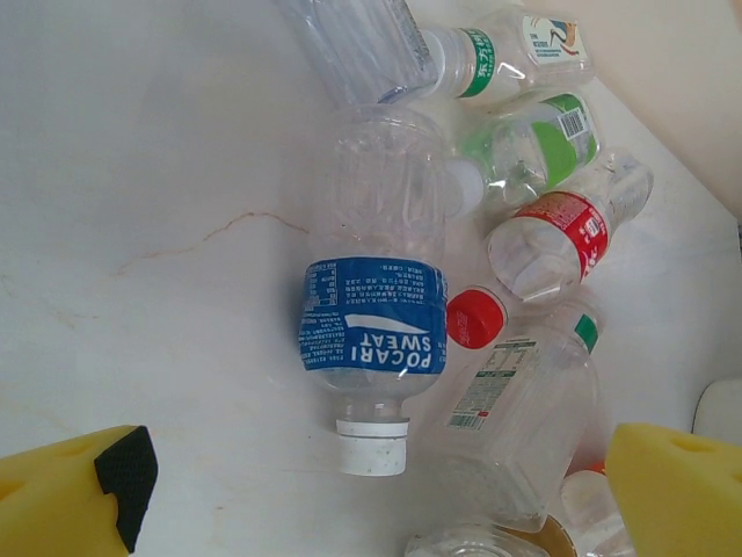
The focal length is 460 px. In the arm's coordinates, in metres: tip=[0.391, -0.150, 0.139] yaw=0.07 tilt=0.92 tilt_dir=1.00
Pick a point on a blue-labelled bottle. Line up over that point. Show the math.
Blue-labelled bottle: at (373, 313)
Spot straight below the gripper: (198, 421)
Gap right in the picture ≈ 0.049 m
Gap up in the picture ≈ 0.042 m
Picture right, in the arm's axes = (cos(yaw), sin(yaw)) = (cos(0.07), sin(0.07)) = (0.998, 0.070)
Picture up, in the arm's axes = (-sin(yaw), cos(yaw)) = (-0.070, 0.998)
Move = gap right * picture right + gap up * picture up = 0.049 * (0.998, 0.070) + 0.042 * (-0.070, 0.998) = (0.046, 0.045) m
Target = tip + move = (0.391, -0.150) + (0.046, 0.045) = (0.437, -0.105) m
Length of the move = sqrt(0.046^2 + 0.045^2) = 0.064 m
Lined up before moving (within 0.02 m)? 0.064 >= 0.02, so no
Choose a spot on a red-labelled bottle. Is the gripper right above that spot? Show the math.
Red-labelled bottle: at (557, 238)
Spot straight below the gripper: (198, 421)
Gap right in the picture ≈ 0.179 m
Gap up in the picture ≈ 0.098 m
Picture right, in the arm's axes = (cos(yaw), sin(yaw)) = (cos(0.07), sin(0.07)) = (0.998, 0.070)
Picture up, in the arm's axes = (-sin(yaw), cos(yaw)) = (-0.070, 0.998)
Move = gap right * picture right + gap up * picture up = 0.179 * (0.998, 0.070) + 0.098 * (-0.070, 0.998) = (0.172, 0.110) m
Target = tip + move = (0.391, -0.150) + (0.172, 0.110) = (0.563, -0.040) m
Length of the move = sqrt(0.172^2 + 0.110^2) = 0.204 m
Lined up (within 0.02 m)? 0.204 >= 0.02, so no
